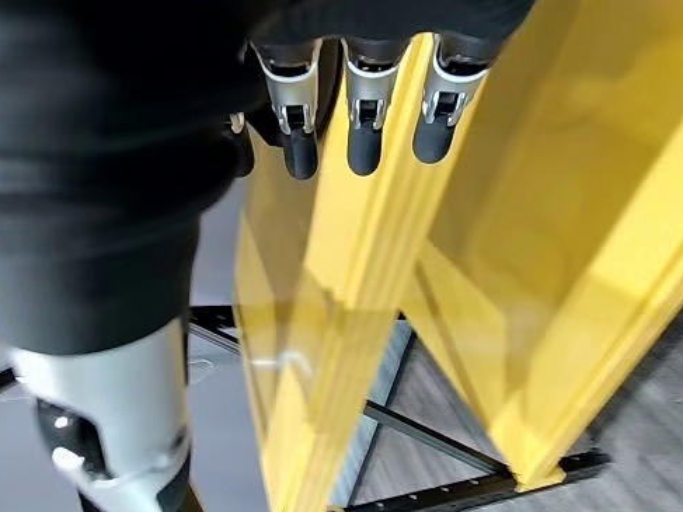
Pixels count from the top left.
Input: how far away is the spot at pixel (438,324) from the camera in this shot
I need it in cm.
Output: ~75.1 centimetres
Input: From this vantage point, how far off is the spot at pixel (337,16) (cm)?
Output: ~7.5 centimetres
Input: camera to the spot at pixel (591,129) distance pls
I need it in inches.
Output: ~19.3 inches
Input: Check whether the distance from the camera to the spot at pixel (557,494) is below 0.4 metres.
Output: no
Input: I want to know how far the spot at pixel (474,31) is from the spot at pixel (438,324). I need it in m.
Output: ~0.698 metres
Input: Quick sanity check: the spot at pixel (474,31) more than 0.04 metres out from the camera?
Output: yes
